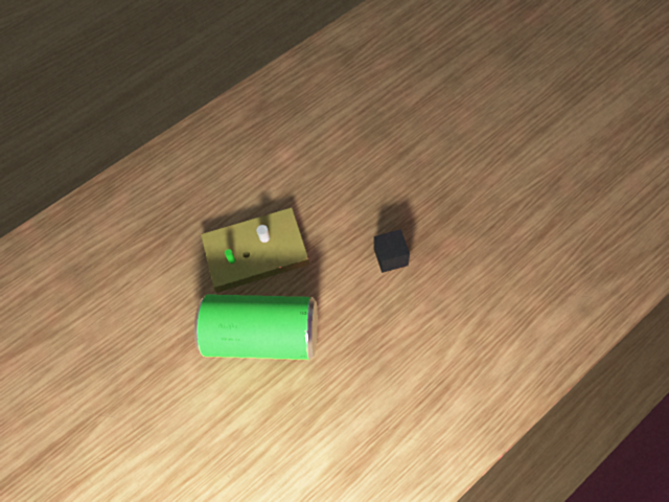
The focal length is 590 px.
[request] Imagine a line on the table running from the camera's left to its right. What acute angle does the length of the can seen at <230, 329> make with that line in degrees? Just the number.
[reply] 3
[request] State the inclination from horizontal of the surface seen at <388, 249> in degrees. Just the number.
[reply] 0
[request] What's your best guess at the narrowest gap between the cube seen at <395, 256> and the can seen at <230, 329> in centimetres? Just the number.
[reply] 8.7
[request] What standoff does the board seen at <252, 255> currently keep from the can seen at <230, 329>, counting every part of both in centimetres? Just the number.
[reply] 2.1
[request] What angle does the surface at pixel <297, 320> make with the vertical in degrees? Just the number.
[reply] 84
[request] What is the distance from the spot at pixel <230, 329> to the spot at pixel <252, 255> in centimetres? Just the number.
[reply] 11.7
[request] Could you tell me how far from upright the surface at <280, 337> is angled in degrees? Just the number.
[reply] 53
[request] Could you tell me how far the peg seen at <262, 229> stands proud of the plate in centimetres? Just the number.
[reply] 1.9
